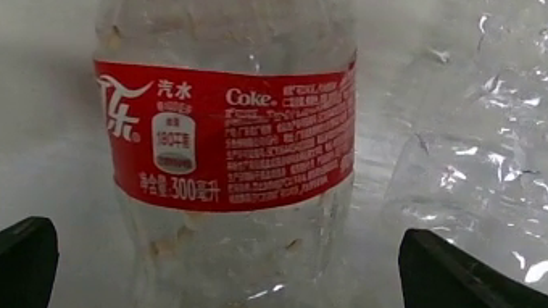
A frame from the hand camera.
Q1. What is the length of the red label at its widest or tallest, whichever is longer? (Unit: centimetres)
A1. 5.5

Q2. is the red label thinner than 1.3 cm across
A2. No

